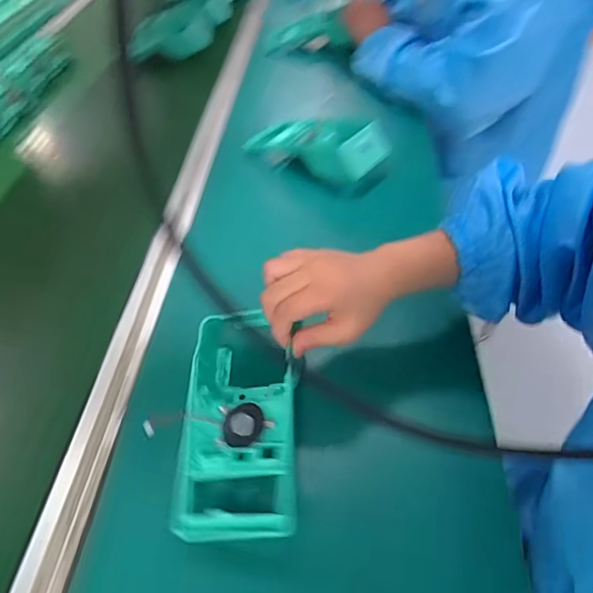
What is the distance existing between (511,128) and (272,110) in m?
0.40

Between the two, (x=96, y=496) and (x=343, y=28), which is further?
(x=343, y=28)

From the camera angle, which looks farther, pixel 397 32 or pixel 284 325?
pixel 397 32

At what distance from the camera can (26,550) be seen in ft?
1.17

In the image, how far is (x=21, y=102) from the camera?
2.760 feet

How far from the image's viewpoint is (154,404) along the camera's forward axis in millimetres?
444

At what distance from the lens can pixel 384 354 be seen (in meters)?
0.46

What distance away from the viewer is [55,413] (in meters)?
0.67

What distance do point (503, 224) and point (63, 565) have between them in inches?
15.94

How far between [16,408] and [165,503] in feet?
1.11

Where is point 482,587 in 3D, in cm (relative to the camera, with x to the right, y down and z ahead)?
(14.3, 22.4, 39.4)

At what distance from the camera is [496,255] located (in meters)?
0.39

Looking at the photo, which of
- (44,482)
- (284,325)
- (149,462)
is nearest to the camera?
(284,325)

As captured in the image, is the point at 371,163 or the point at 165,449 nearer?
the point at 165,449

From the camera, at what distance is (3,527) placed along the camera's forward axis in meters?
0.58

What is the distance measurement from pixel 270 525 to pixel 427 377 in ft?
0.63

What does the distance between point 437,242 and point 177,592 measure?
1.080 feet

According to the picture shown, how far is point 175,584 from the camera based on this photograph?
37.4cm

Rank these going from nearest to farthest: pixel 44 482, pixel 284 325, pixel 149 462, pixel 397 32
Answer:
pixel 284 325, pixel 149 462, pixel 44 482, pixel 397 32

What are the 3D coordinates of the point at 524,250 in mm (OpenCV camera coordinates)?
(173, -35, 386)

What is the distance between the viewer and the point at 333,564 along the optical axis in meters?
0.40

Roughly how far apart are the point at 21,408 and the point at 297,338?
0.44m

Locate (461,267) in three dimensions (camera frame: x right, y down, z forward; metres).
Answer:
(0.130, -0.023, 0.402)
